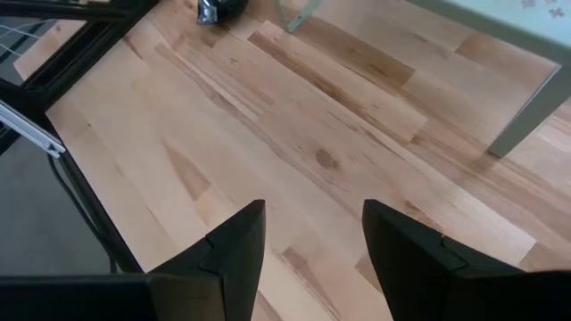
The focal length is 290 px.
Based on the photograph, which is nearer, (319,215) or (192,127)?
(319,215)

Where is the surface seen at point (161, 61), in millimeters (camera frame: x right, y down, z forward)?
(-209, -160, 467)

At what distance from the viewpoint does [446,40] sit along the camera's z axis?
346 millimetres

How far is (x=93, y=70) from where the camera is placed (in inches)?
19.94

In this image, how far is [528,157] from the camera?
0.921ft

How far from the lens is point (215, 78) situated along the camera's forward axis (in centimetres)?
42.5

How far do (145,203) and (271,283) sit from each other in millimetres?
204

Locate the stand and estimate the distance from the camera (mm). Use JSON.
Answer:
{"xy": [528, 112], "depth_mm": 216}

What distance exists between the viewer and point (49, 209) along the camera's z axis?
429 millimetres

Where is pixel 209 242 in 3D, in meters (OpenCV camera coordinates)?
(-0.020, 0.020, 0.071)

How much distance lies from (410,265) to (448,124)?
0.940ft

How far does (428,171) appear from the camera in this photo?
30.2 cm

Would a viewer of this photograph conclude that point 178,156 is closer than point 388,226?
No

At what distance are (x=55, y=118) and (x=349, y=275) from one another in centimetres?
54.0

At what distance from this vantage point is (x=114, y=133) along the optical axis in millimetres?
443

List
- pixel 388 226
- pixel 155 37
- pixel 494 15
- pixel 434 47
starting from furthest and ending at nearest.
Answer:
pixel 155 37
pixel 434 47
pixel 494 15
pixel 388 226

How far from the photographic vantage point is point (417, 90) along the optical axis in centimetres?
33.5

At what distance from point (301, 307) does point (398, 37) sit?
1.111ft
